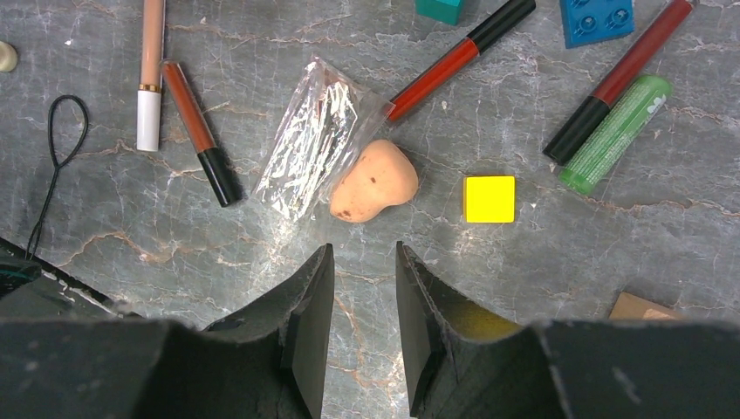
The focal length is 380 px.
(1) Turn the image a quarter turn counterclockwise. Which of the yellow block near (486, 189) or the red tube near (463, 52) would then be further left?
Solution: the red tube
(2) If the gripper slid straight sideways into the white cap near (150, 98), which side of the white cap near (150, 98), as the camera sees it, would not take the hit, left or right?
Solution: left
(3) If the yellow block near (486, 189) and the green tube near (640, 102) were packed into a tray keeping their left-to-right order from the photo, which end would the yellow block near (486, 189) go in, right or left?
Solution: left
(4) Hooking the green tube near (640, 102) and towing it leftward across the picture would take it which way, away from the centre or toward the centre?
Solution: toward the centre
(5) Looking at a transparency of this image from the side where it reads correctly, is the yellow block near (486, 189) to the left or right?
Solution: right
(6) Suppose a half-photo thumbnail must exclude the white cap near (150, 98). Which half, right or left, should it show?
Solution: right
